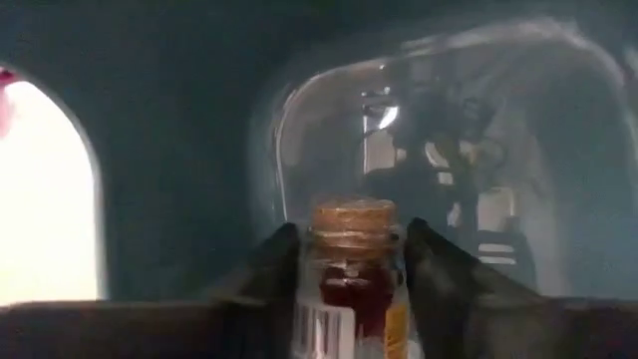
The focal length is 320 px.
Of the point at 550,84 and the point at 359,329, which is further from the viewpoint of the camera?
the point at 550,84

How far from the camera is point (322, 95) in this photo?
13.9 centimetres

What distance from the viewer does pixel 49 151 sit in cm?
16.4

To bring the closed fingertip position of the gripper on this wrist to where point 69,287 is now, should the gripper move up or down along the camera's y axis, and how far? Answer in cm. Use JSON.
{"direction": "down", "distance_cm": 3.3}

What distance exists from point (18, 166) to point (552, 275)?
0.827 feet

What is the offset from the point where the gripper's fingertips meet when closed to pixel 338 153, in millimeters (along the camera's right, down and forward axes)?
(-3, -32, 27)

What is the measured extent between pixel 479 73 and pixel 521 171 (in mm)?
41

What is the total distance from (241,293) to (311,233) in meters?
0.033

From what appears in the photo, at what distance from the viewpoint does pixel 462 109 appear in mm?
128

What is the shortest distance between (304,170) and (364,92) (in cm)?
4.1

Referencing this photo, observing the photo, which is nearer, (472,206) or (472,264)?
(472,264)

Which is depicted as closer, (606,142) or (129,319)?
(129,319)

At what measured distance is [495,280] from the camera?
2.62 inches

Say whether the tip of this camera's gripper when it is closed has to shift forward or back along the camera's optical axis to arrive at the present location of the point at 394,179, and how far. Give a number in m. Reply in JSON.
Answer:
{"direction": "forward", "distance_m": 0.022}

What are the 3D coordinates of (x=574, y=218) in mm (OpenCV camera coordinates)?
(94, 13, 118)

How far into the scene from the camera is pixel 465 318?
0.062 metres

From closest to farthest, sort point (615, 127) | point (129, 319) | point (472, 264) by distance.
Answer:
point (129, 319) → point (472, 264) → point (615, 127)

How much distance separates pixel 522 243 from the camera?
121 millimetres

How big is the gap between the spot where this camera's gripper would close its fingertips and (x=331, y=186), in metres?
0.033

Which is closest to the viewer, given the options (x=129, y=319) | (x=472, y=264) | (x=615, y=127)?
(x=129, y=319)

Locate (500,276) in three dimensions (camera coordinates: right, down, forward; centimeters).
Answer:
(3.9, 2.0, 6.9)

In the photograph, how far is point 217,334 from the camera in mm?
39

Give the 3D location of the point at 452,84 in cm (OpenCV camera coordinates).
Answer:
(5.2, -3.9, 12.9)

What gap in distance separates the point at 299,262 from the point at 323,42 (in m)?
0.093

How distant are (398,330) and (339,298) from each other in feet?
0.060

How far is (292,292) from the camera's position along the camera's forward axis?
0.084 meters

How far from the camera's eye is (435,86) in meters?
0.130
